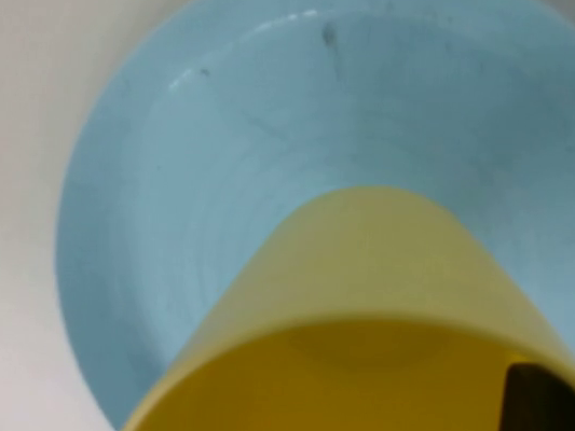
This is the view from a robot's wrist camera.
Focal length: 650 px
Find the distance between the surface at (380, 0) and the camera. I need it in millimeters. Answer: approx. 183 mm
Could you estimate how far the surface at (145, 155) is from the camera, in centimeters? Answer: approx. 20.7 cm
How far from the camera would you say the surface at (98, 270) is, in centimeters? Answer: approx. 21.5 cm
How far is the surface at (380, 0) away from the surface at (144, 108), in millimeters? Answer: approx. 78 mm
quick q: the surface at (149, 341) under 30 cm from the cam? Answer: yes
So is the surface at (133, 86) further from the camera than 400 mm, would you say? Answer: no
